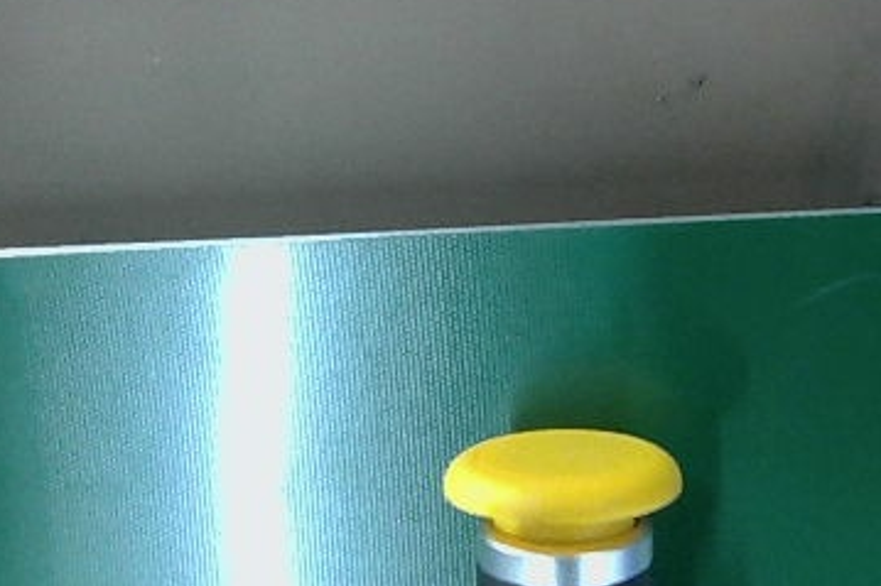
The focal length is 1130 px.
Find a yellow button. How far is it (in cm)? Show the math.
Position in the image: (560, 486)
Opposite edges: (445, 487), (680, 487)
Size in the image = 680 - 445 = 235 px
Real size ≈ 4.0 cm
Distance = focal length · real size / size in the image = 1130 · 4.0 / 235 = 19.2 cm
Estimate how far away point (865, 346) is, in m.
0.198
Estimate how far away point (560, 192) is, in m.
0.271
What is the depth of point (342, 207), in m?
0.279
